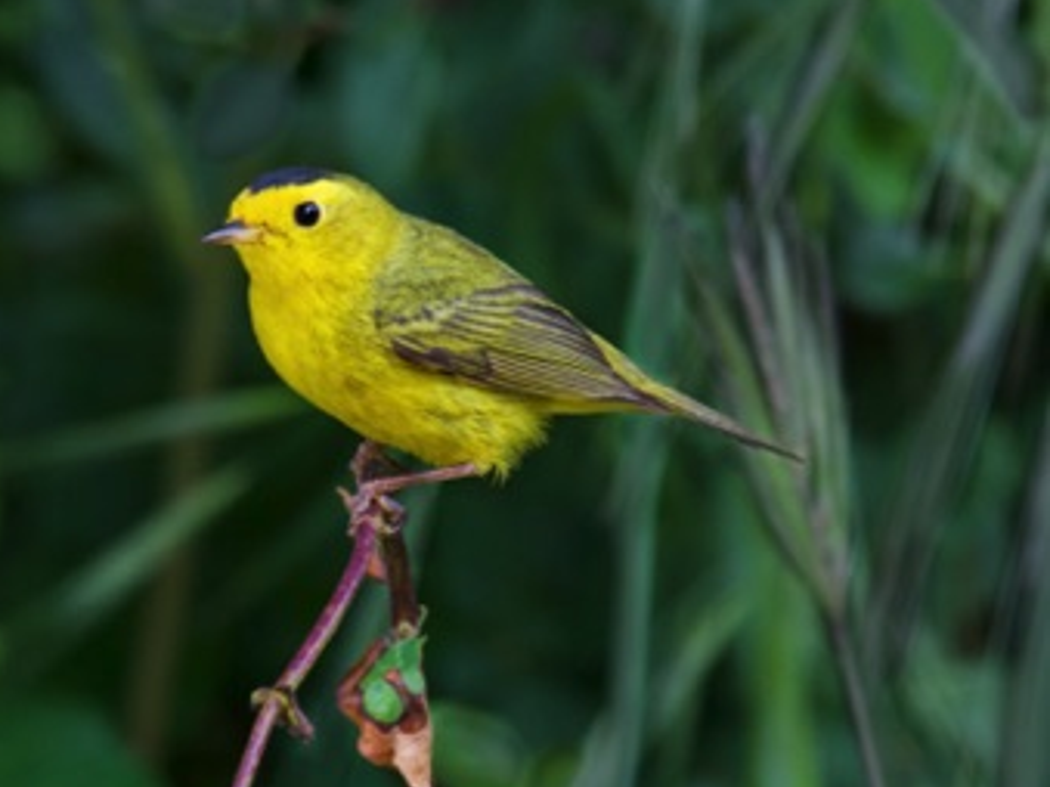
distance from the yellow bird @ [422, 329] to the reddish-brown stem @ [301, 664]? (in centimetres) Digits only. 13.8
I'd like the distance from the camera to the yellow bird @ [422, 329]. (in centimetres) Digits only. 69.6
Give an estimate of the distance between the spot at [478, 391] and the spot at [478, 422]. (in centimetres) Digits only. 0.8
Give me the depth of the spot at [363, 333]. (in centimetres) Digits only. 70.1
What is the distance between the camera and the reddish-brown stem @ [301, 664]? (in centimetres) Digits only. 57.0
